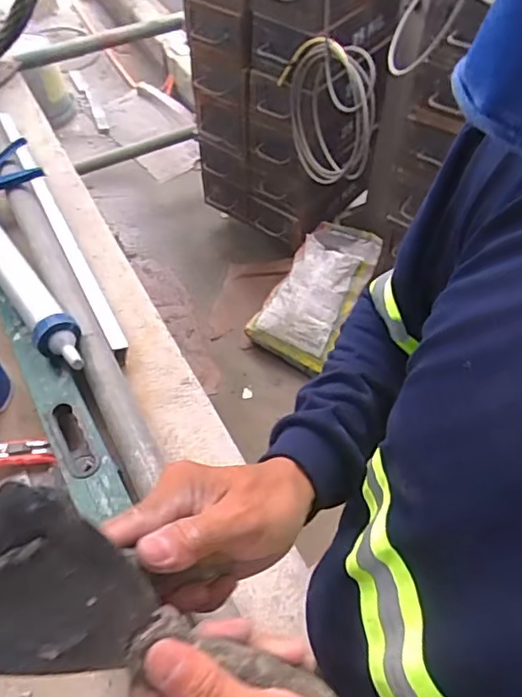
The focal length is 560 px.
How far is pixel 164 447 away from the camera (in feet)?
2.53

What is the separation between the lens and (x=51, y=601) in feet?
0.78

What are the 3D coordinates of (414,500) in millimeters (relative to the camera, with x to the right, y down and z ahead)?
(76, 76, 277)

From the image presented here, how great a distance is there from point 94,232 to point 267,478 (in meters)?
0.83

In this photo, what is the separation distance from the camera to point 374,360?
42.6 cm

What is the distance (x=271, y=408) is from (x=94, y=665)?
57.22 inches

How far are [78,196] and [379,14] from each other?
1037 millimetres

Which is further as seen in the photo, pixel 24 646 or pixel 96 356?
pixel 96 356

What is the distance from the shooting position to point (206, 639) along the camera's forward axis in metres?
0.26

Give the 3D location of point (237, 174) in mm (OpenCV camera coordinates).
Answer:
(-77, -562, 1806)

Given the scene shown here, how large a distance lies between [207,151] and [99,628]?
177.5 centimetres

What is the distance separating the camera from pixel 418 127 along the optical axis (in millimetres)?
1385

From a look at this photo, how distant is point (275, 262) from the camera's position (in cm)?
200.1

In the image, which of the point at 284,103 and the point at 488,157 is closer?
the point at 488,157

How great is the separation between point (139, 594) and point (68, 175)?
1.08 m

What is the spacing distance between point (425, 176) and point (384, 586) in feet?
4.17

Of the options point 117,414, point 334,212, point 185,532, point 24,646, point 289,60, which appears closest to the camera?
point 24,646

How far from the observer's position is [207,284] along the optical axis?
6.674 feet

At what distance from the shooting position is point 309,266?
169.3 centimetres

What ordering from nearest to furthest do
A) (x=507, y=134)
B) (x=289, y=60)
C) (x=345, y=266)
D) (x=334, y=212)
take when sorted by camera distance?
(x=507, y=134) → (x=289, y=60) → (x=345, y=266) → (x=334, y=212)

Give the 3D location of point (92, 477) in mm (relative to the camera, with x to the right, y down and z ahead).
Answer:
(-206, 157, 674)

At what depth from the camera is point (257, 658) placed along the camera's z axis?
0.27 m

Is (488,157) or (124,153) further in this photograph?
(124,153)
